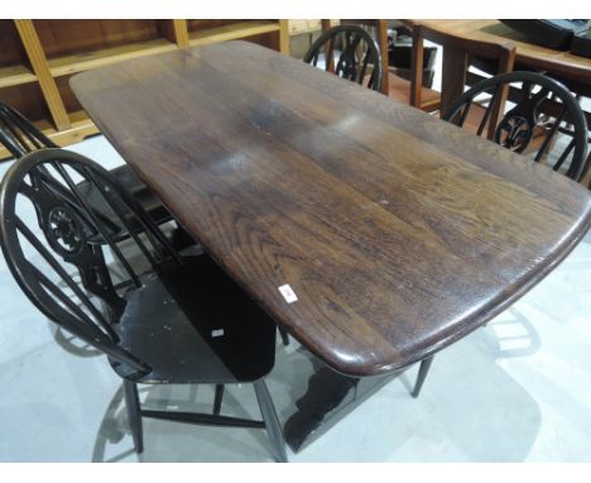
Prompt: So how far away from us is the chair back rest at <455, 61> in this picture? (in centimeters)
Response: 208.6 centimeters

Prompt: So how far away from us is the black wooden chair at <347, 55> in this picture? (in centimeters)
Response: 230.6 centimeters

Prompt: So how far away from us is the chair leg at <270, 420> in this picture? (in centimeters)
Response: 160.4 centimeters

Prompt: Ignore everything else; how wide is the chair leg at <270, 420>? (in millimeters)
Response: 41 millimeters

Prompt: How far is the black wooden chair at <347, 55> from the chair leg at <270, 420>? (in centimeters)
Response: 150.3 centimeters

